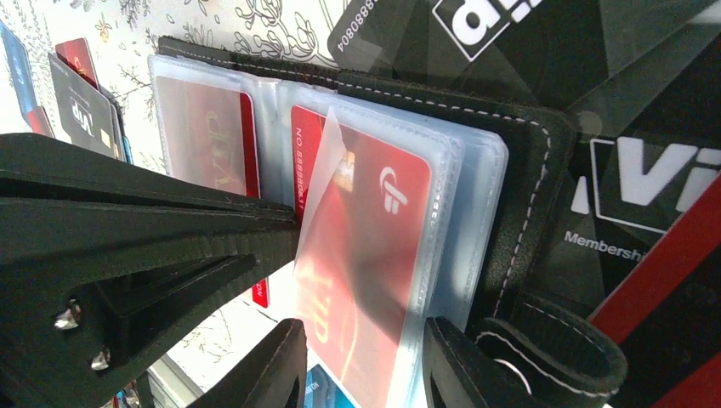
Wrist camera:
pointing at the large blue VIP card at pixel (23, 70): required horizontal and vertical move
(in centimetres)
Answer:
Left 27.7 centimetres and up 4.7 centimetres.
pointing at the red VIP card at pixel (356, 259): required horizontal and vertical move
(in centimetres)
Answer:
Left 0.4 centimetres and up 1.6 centimetres.
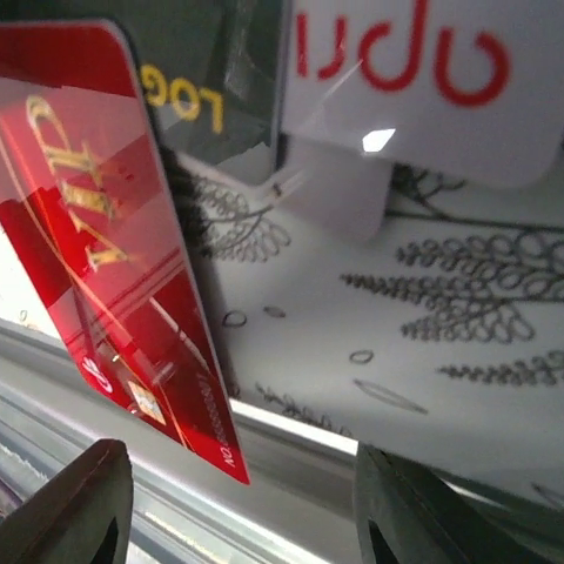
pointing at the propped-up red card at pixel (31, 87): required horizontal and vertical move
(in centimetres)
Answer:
Left 2.9 centimetres and up 6.7 centimetres.
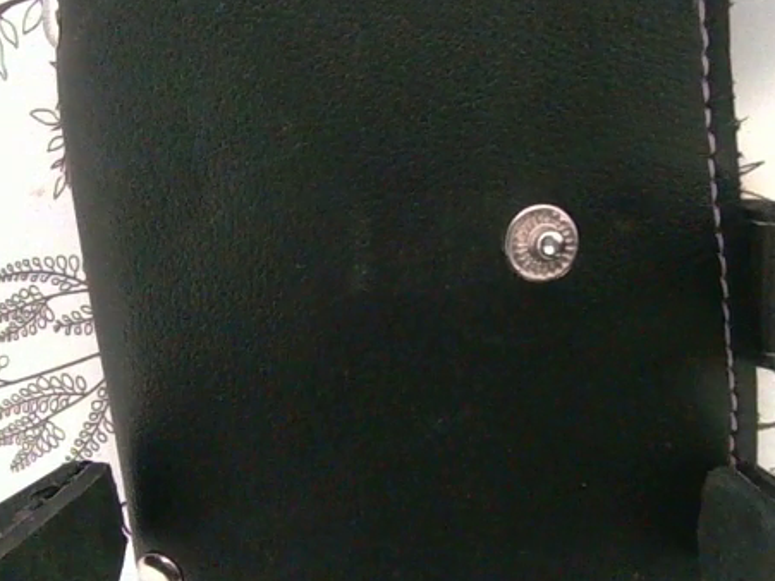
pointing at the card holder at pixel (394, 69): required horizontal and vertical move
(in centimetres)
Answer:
Left 0.3 centimetres and up 5.3 centimetres.
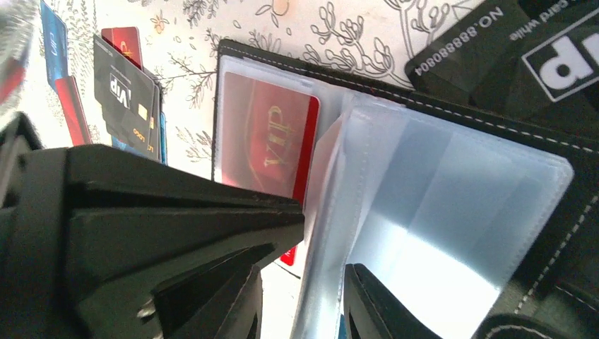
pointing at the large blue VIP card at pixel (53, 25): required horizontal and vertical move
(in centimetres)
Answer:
Left 23.5 centimetres and up 7.5 centimetres.
